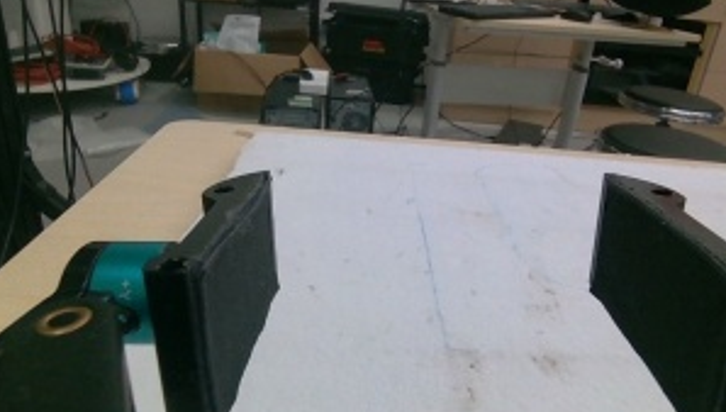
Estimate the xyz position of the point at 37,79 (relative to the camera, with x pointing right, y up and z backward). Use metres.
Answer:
(-1.404, 0.550, -2.313)

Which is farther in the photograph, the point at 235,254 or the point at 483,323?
the point at 483,323

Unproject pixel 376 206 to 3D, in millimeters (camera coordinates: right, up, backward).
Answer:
(10, 0, -364)

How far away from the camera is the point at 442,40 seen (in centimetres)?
180.0

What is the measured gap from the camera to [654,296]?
0.293 feet

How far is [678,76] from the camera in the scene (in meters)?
2.65

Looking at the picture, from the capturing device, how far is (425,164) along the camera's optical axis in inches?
17.14

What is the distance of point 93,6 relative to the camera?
2.93m

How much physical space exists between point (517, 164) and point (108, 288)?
409 mm

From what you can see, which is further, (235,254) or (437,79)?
(437,79)

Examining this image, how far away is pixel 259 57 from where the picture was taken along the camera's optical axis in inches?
96.50

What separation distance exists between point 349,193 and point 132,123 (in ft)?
7.39

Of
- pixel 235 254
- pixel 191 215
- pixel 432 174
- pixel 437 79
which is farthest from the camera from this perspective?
pixel 437 79

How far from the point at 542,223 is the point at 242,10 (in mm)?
2930

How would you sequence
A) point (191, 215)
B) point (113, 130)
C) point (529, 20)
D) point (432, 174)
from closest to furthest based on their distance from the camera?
point (191, 215), point (432, 174), point (529, 20), point (113, 130)

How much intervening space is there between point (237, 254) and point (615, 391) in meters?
0.20

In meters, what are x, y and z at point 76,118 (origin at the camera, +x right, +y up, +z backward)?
(-1.264, 0.390, -2.371)

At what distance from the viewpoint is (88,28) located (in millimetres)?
2755

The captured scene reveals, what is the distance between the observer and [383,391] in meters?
0.22

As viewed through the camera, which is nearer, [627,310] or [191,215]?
[627,310]

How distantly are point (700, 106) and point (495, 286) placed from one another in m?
1.74

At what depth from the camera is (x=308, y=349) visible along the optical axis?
23.9cm

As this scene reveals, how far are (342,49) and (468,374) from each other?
2559 millimetres
